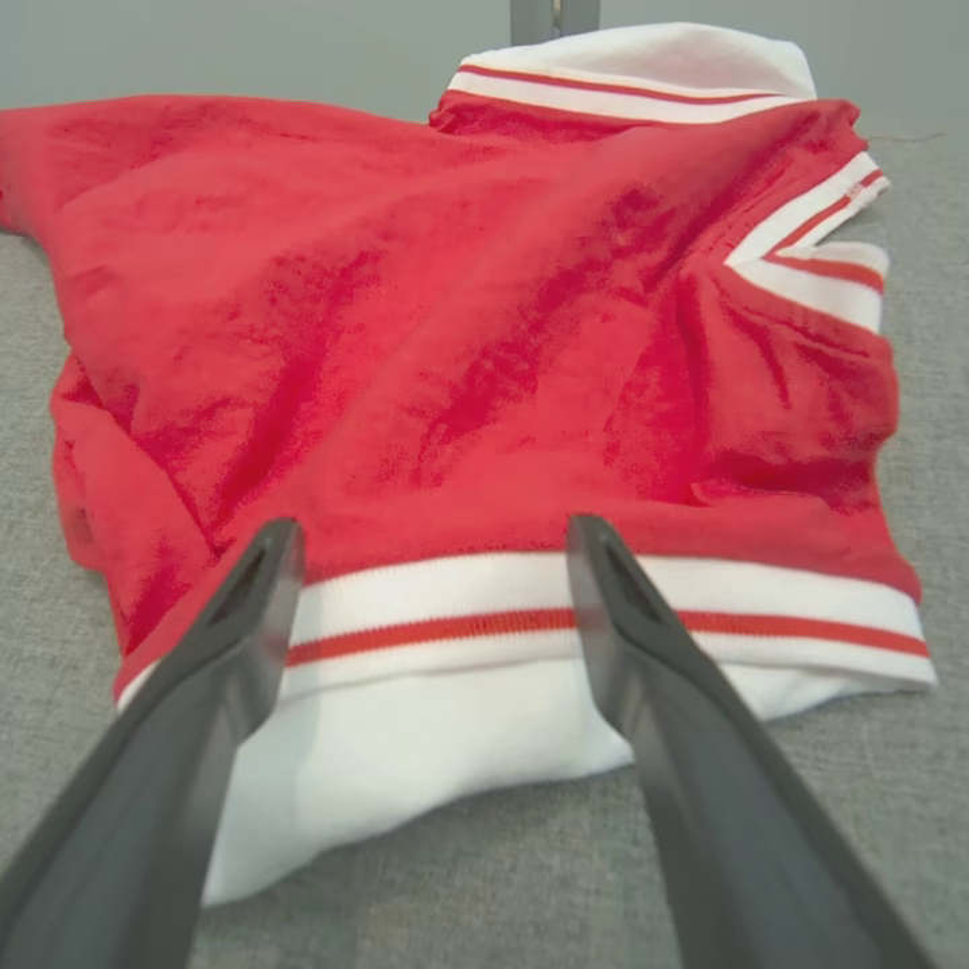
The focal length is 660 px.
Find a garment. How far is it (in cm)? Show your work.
Position in the image: (464, 351)
Edge pixels: (63, 523), (888, 271)
Size in pixels = √((888 − 63)² + (523 − 271)²) = 863 px
Physical size ≈ 22.2 cm
Distance = focal length × physical size / size in pixels = 660 × 22.2 / 863 = 17.0 cm
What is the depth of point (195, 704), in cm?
7.4
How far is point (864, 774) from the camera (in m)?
0.116
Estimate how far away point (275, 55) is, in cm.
61.8
